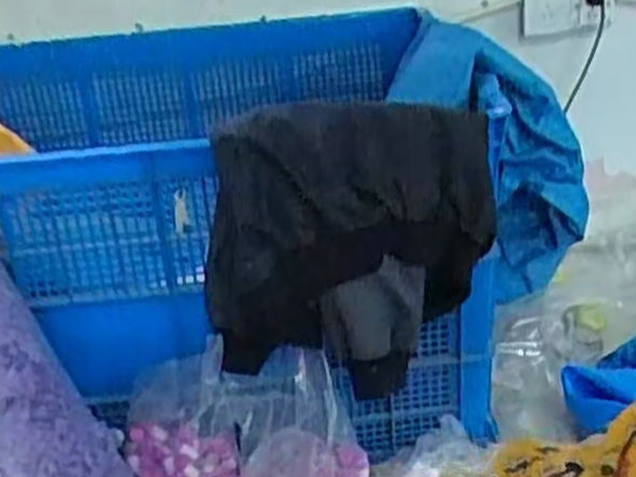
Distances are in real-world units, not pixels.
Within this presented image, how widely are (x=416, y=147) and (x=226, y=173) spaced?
0.26 metres

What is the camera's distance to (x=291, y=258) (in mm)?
1035

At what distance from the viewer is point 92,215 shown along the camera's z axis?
1069 millimetres

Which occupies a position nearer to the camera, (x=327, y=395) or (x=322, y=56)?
(x=327, y=395)

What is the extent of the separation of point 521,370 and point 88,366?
0.66 metres

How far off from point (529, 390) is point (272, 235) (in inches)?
21.57

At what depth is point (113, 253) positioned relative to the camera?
3.606 ft

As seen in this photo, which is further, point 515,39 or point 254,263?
point 515,39

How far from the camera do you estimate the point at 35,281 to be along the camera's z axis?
3.567ft

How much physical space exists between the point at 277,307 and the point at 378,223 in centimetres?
17.7

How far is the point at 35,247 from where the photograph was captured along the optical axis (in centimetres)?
107.6

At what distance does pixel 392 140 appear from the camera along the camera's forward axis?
40.02 inches

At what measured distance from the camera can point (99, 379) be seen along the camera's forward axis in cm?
114.7

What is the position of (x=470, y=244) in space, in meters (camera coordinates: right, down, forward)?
(0.202, 0.008, 1.131)

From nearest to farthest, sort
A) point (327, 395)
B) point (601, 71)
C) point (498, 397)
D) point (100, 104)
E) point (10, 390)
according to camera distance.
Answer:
point (10, 390)
point (327, 395)
point (498, 397)
point (100, 104)
point (601, 71)

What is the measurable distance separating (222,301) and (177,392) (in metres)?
0.16

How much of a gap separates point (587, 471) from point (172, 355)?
877mm

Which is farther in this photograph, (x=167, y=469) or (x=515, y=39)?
(x=515, y=39)

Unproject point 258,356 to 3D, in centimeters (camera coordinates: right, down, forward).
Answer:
(-8.0, 15.8, 115.6)

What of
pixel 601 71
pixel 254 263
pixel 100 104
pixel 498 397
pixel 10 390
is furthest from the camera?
pixel 601 71

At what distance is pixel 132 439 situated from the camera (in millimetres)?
1192

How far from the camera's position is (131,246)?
1.10 meters

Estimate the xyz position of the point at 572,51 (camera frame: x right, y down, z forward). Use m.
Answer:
(0.477, -0.350, 1.598)
